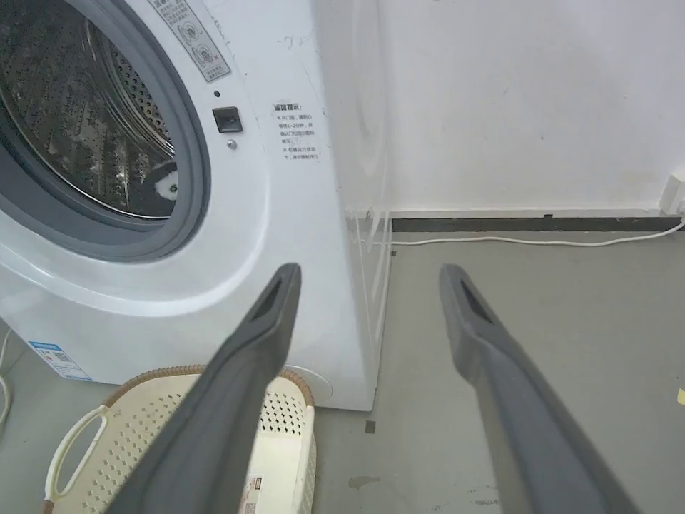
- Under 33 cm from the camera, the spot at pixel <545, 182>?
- No.
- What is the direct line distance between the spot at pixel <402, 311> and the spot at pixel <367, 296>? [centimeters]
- ~31.9 cm.
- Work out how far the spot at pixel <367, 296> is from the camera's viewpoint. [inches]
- ~18.1 in.
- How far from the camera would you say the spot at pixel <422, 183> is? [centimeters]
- ~86.0 cm.
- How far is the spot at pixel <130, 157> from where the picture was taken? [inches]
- ~25.1 in.
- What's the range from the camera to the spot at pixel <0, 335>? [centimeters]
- ~84.8 cm.
